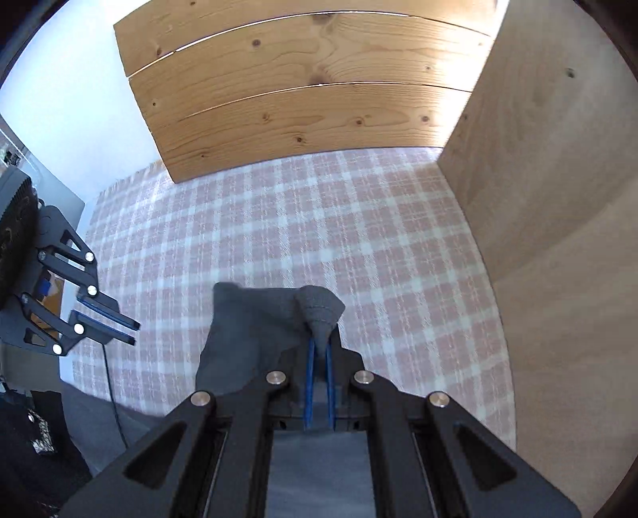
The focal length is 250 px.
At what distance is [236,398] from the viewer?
69 mm

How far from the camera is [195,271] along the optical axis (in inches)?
11.70

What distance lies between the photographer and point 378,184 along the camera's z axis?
316mm

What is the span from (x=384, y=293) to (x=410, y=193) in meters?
0.14

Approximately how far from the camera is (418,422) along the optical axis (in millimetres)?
61

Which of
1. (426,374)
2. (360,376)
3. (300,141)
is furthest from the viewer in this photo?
(300,141)

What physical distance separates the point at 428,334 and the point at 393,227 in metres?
0.13

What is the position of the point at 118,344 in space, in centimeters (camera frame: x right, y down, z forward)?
(-30.9, 12.1, 26.6)

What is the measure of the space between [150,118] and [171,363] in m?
0.34

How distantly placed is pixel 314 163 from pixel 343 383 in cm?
32.4

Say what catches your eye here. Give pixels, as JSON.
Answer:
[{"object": "sleeve", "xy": [247, 331]}]

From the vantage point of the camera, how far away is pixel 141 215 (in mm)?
346

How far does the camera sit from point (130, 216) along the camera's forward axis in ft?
1.15

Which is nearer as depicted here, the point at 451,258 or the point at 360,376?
the point at 360,376

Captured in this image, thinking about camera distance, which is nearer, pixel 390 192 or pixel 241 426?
pixel 241 426

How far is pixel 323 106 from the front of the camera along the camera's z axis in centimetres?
27.3

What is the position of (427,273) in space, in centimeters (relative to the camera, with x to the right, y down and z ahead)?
(12.4, 0.9, 26.5)

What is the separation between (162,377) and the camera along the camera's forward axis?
247 millimetres
